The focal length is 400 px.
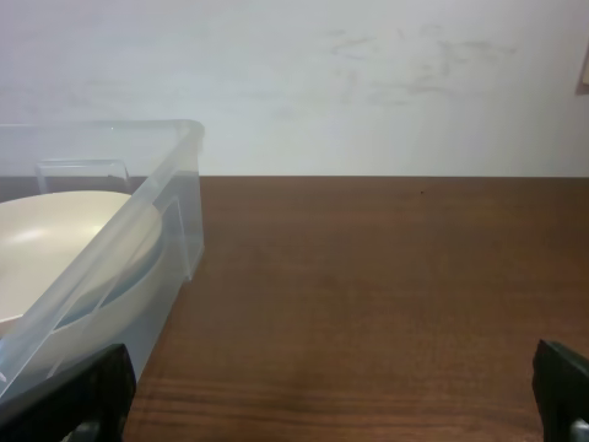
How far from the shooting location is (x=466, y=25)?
19.77 inches

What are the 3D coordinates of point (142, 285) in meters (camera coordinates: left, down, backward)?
(0.113, 0.048, -0.308)

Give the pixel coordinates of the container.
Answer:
[169, 184]

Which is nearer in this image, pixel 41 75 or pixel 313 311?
pixel 313 311

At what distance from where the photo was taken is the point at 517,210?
0.501 m

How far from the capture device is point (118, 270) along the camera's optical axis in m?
0.254

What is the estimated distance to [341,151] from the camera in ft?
1.998

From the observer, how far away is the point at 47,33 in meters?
0.579

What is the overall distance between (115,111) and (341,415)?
552 millimetres

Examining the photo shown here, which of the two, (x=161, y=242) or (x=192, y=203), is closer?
(x=161, y=242)

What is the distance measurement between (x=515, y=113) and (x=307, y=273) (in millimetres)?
394

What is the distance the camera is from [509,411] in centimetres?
25.8

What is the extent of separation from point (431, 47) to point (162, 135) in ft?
1.204

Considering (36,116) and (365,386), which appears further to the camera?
(36,116)

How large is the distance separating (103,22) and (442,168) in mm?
528

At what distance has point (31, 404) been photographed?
0.069 m

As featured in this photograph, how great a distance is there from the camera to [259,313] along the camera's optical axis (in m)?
0.358

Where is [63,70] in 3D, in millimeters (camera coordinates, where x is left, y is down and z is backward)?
(335, -219, -600)
